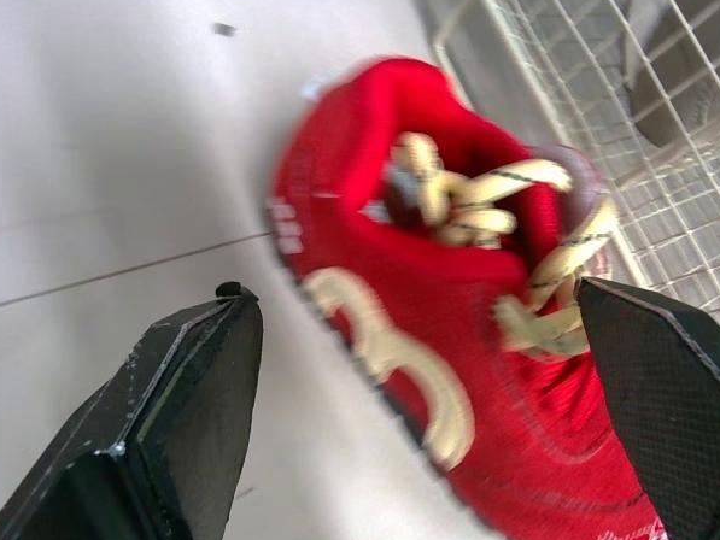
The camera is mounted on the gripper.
how much farther is the spot at (174, 211) compared to the spot at (218, 380)
Around 2.6 inches
Who's farther from the camera here, the spot at (107, 75) or the spot at (206, 439)?
The spot at (107, 75)
How far is the spot at (147, 37) from where the picture was taken?
Around 6.3 inches
